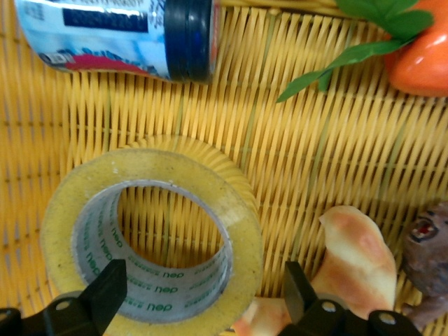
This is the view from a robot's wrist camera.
Q1. What side-to-side motion aligns the claw with the tape @ (198, 300)? A rough figure will do.
A1. 5 mm left

Q2. For the TCP to reach the yellow basket @ (361, 145), what translation is needed in the TCP frame? A rough figure will do.
A2. 92 mm right; 74 mm up; 5 mm forward

Q3. Determine, in the wrist camera frame, whether the TCP must shift up or down to point straight at the tape @ (198, 300).
A3. Down

